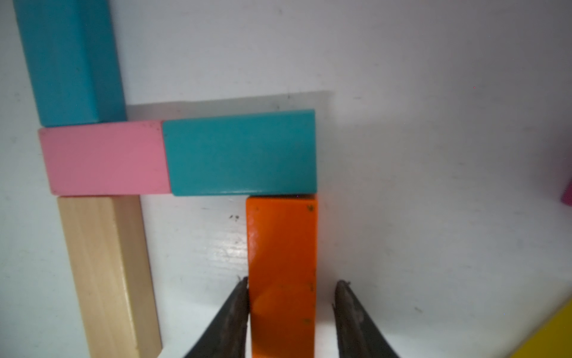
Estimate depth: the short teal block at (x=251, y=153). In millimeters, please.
77 mm
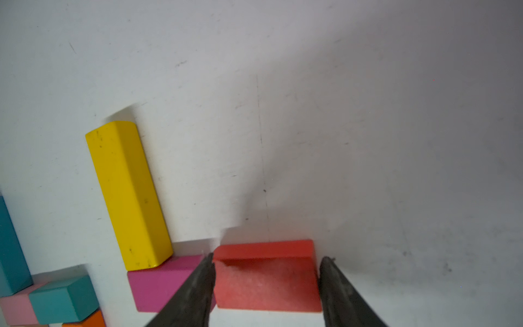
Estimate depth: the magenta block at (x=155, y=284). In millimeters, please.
119 mm
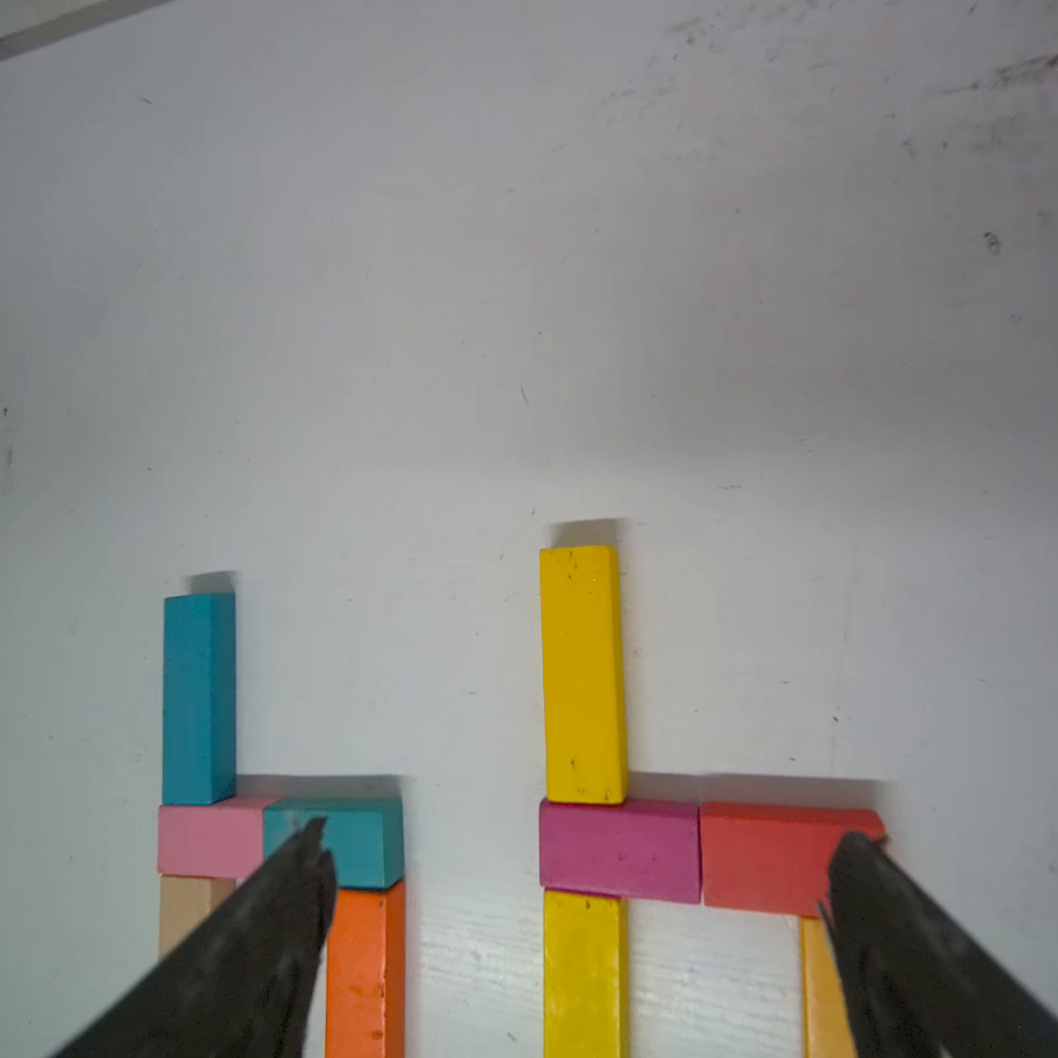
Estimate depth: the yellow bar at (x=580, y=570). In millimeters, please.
231 mm
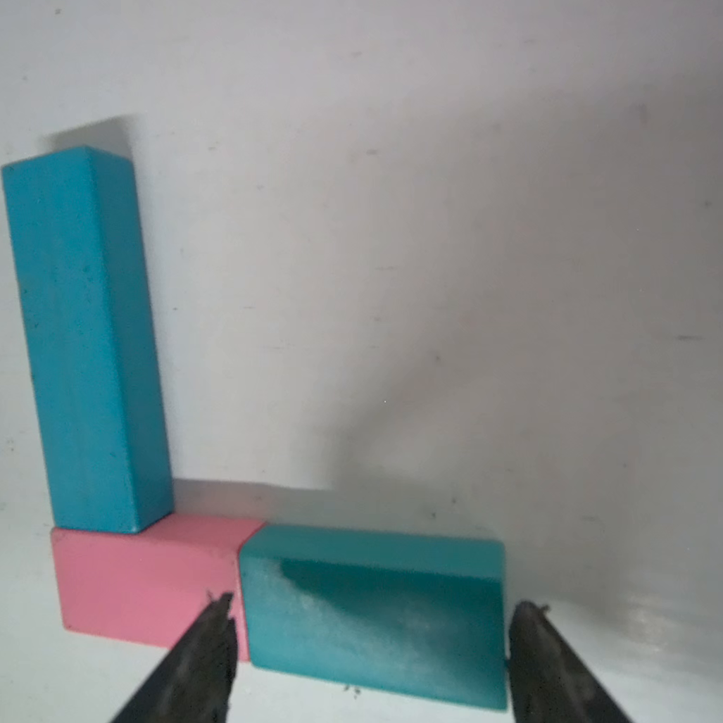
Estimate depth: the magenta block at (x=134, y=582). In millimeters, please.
121 mm
